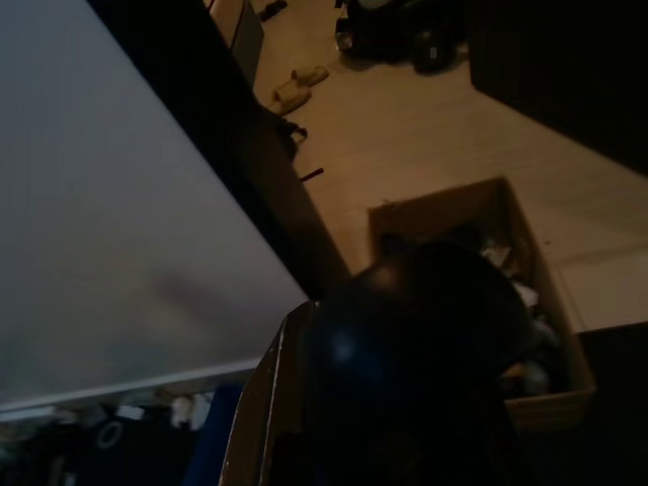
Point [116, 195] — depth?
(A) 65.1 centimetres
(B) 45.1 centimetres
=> B
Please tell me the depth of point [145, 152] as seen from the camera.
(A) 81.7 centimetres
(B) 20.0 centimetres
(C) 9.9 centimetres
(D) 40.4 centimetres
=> D
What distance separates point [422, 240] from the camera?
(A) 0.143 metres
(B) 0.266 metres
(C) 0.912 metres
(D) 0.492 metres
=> C
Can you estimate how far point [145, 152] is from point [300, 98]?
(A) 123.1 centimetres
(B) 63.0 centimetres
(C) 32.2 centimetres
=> A
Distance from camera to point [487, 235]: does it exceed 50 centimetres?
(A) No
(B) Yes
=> B
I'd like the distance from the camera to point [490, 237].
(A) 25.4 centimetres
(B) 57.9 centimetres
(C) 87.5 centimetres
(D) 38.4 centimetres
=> C
